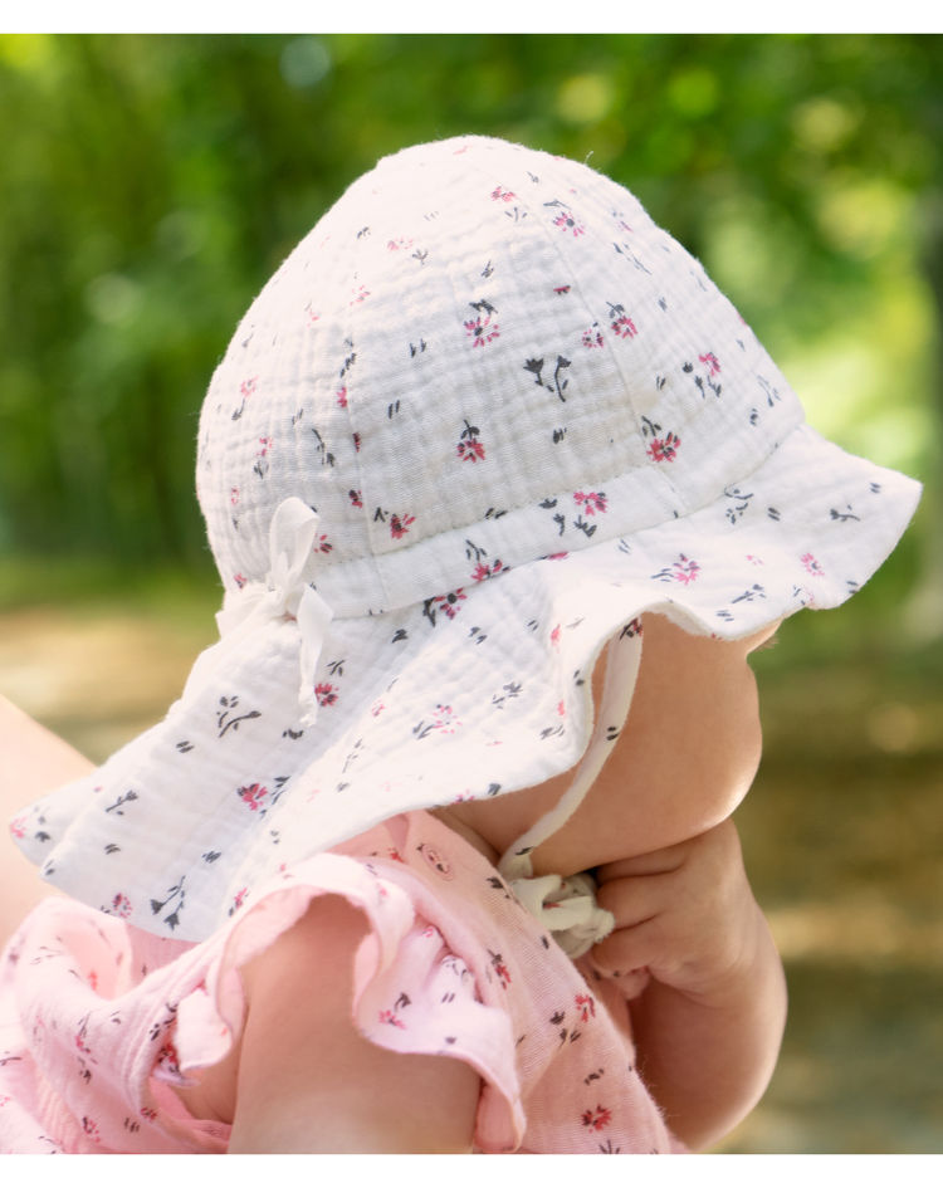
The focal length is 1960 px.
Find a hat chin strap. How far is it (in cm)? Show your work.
Location: (589, 762)
Edges: (516, 893), (639, 639)
Span in the image = √((639 − 516)² + (893 − 639)²) = 282 px
Physical span ≈ 8.6 cm
Depth = focal length × physical span ÷ span in the image = 1960 × 8.6 ÷ 282 = 59.8 cm
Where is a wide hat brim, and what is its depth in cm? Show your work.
Location: (441, 694)
Edges: (45, 876), (907, 480)
Span in the image = √((907 − 45)² + (876 − 480)²) = 949 px
Physical span ≈ 29.1 cm
Depth = focal length × physical span ÷ span in the image = 1960 × 29.1 ÷ 949 = 60.1 cm
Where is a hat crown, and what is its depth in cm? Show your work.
Location: (479, 379)
Edges: (203, 444), (736, 318)
Span in the image = √((736 − 203)² + (444 − 318)²) = 548 px
Physical span ≈ 17.0 cm
Depth = focal length × physical span ÷ span in the image = 1960 × 17.0 ÷ 548 = 60.8 cm
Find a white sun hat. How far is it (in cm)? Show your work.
Location: (460, 527)
Edges: (96, 904), (705, 275)
Span in the image = √((705 − 96)² + (904 − 275)²) = 876 px
Physical span ≈ 27.1 cm
Depth = focal length × physical span ÷ span in the image = 1960 × 27.1 ÷ 876 = 60.6 cm
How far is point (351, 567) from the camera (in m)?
0.61
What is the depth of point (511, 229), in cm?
61.0
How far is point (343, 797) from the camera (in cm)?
57.4
